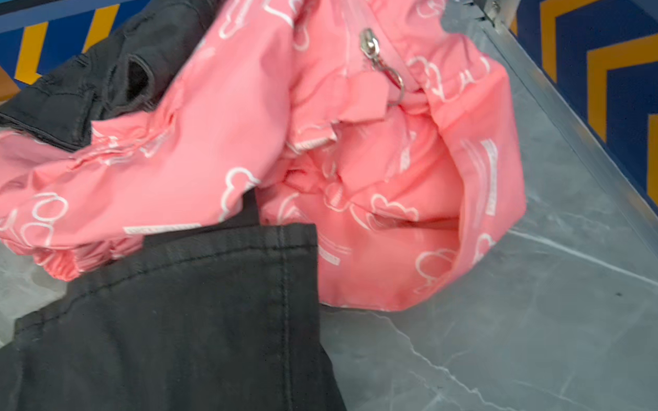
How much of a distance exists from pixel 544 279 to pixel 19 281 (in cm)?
39.4

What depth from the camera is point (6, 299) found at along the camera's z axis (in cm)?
24.5

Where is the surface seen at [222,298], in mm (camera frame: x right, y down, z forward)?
(-60, 49, 187)

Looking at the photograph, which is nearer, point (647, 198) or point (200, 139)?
point (200, 139)

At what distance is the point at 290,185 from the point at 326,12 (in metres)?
0.097

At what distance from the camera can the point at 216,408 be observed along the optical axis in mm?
164

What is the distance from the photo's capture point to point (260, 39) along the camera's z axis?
0.551 feet

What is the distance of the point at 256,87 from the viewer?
0.167 metres

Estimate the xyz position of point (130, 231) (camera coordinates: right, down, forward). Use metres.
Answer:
(-0.105, 0.013, 0.172)

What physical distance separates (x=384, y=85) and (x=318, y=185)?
0.260ft

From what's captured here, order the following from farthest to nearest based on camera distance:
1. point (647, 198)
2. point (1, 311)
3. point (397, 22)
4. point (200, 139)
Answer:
point (647, 198), point (1, 311), point (397, 22), point (200, 139)

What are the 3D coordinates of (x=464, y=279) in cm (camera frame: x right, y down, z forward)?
(9.0, 4.8, 25.3)

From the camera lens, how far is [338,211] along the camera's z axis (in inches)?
9.74

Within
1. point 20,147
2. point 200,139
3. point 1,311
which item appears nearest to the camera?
point 200,139

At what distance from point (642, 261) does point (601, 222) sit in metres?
0.032

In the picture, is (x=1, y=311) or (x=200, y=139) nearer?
(x=200, y=139)

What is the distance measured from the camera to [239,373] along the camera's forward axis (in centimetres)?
16.7

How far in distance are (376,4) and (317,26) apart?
35 millimetres

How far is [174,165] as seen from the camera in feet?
0.530

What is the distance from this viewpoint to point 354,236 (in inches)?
9.47

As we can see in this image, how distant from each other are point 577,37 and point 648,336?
0.277 meters

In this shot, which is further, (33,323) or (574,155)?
(574,155)

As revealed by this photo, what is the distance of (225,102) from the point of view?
0.162m
